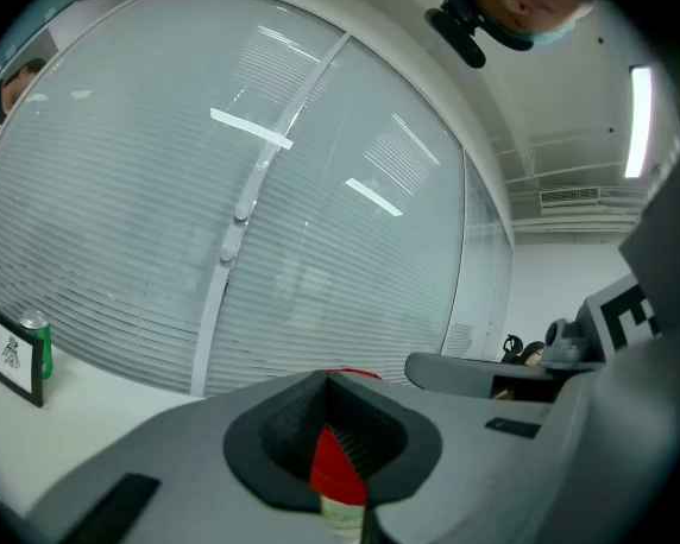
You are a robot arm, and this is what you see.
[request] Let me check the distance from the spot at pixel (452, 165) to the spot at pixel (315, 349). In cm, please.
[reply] 122.0
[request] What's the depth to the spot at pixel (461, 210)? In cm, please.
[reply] 95.7
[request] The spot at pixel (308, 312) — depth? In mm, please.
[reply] 453
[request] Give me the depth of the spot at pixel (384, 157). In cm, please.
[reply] 59.7
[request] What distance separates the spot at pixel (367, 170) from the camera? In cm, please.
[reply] 55.3
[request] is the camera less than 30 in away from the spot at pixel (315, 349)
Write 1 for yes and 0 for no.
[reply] 1
